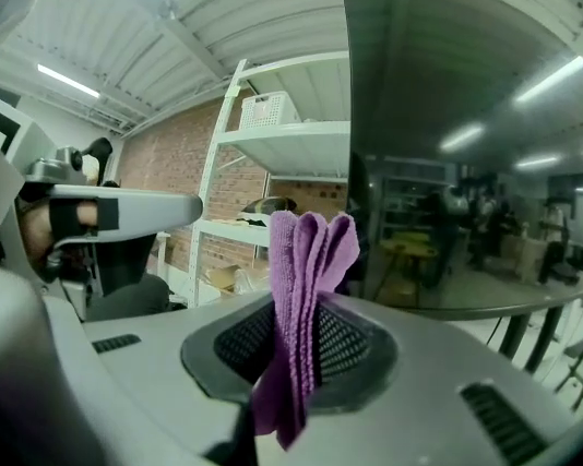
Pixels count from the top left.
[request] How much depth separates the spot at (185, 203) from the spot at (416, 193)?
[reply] About 0.032 m.
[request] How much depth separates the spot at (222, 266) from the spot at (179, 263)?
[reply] About 0.262 m.
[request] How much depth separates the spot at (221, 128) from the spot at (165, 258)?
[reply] About 1.199 m.
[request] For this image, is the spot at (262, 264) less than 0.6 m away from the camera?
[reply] no
